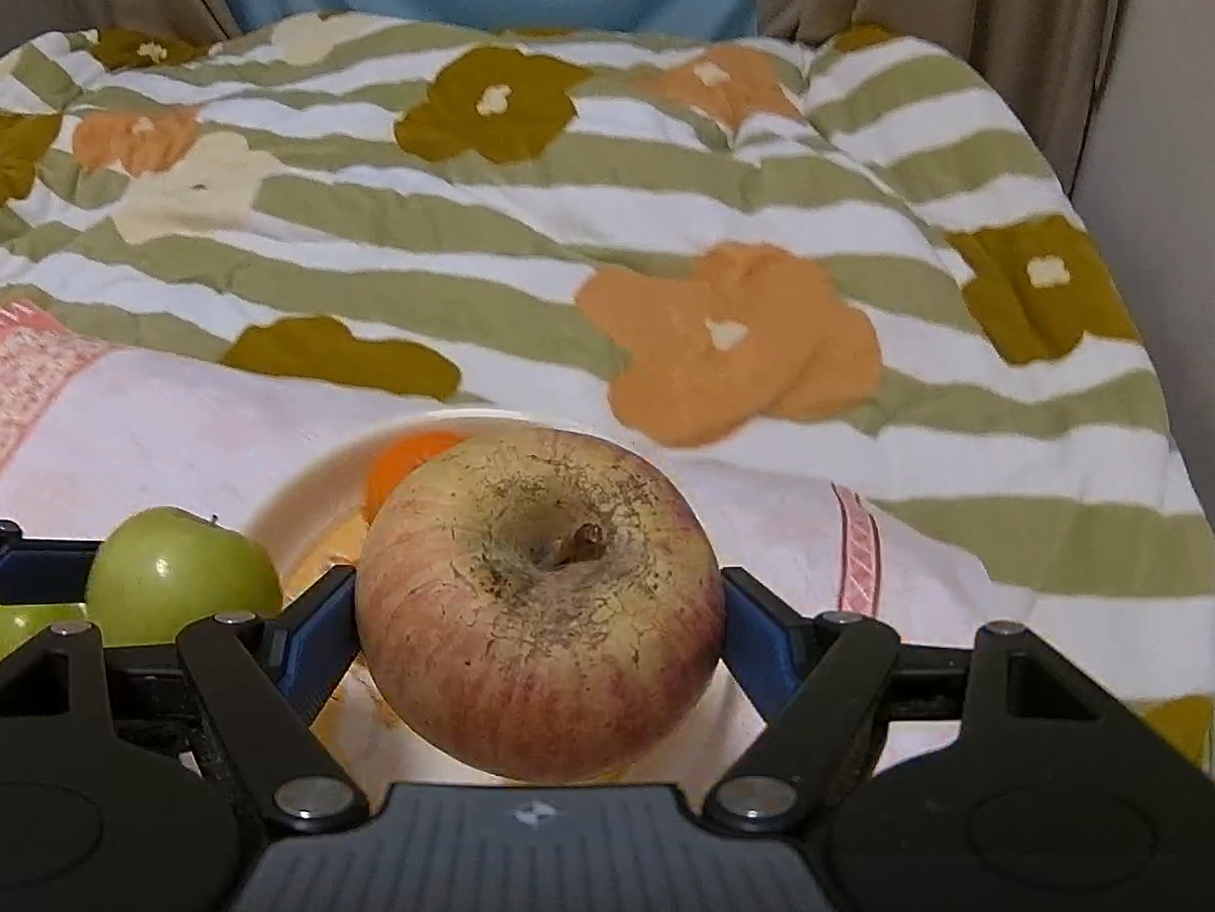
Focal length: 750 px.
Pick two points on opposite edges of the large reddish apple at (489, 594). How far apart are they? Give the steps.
True size ≈ 6.2 cm
Edge pixels: (357, 566), (721, 644)
Size in the image = √((721 − 357)² + (644 − 566)²) = 372 px
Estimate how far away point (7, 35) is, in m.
1.144
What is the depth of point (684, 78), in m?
0.955
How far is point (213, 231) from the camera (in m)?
0.839
